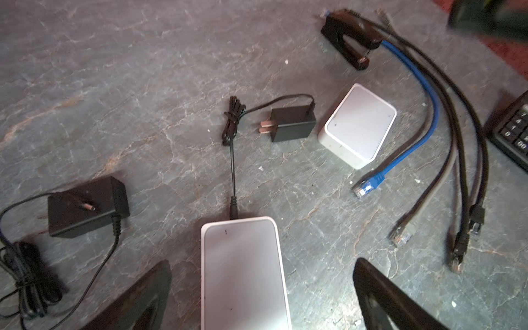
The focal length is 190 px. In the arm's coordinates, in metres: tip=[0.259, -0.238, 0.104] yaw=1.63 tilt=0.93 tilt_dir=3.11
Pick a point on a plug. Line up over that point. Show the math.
Plug: pixel (290, 124)
Going straight down, the gripper lands at: (249, 267)
Error right in the picture ≈ 0.041 m
Error up in the picture ≈ 0.135 m
Picture right, in the arm's axes = (cos(yaw), sin(yaw)) = (cos(1.63), sin(1.63)) = (-0.059, 0.998)
Picture up, in the arm's axes = (-sin(yaw), cos(yaw)) = (-0.998, -0.059)
Move = error right * picture right + error up * picture up = 0.041 * (-0.059, 0.998) + 0.135 * (-0.998, -0.059) = (-0.137, 0.033) m
Goal = tip + move = (0.259, -0.238) + (-0.137, 0.033) = (0.122, -0.205) m
Length of the move = sqrt((-0.137)^2 + 0.033^2) = 0.141 m
Lined up already (within 0.02 m)? 0.141 >= 0.02, so no
